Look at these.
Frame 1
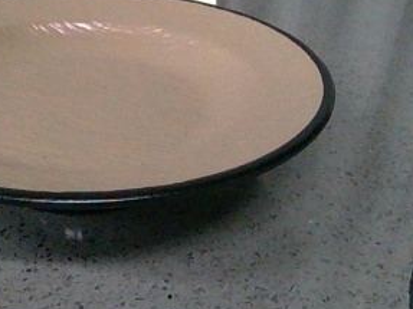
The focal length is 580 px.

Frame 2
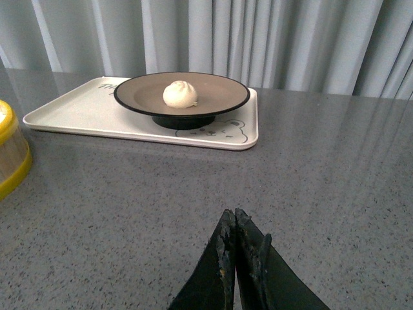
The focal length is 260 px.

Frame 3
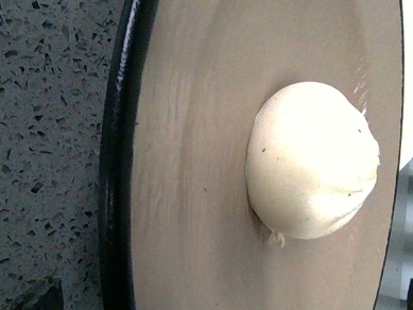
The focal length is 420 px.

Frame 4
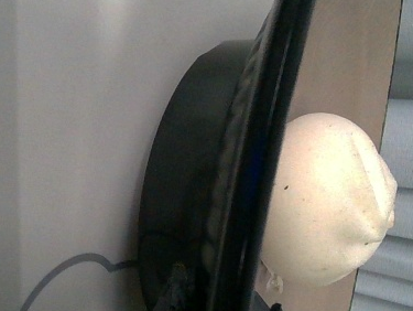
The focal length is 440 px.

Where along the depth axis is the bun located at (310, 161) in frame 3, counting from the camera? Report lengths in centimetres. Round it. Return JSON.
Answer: {"estimate_cm": 13}
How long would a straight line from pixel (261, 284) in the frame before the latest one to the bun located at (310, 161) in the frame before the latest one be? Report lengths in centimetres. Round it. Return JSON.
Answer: {"estimate_cm": 6}
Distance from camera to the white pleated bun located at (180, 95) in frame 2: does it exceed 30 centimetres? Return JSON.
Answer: {"estimate": true}
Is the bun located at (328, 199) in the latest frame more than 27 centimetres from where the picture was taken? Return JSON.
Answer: {"estimate": false}
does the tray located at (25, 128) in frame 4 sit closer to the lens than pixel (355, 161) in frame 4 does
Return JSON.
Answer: {"estimate": true}
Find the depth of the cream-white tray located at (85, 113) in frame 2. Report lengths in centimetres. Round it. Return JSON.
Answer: {"estimate_cm": 47}
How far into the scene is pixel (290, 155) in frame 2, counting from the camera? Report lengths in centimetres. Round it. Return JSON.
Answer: {"estimate_cm": 36}
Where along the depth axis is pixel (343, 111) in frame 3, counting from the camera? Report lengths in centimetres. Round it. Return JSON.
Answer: {"estimate_cm": 14}
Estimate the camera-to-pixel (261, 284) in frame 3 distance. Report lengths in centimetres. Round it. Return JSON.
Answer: {"estimate_cm": 17}
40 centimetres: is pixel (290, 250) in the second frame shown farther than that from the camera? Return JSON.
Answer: {"estimate": false}
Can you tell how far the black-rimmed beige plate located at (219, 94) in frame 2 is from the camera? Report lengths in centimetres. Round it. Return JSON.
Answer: {"estimate_cm": 48}
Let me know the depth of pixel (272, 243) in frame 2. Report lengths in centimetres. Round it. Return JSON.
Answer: {"estimate_cm": 23}
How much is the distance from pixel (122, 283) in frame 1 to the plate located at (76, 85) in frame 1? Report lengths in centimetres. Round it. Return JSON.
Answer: {"estimate_cm": 13}
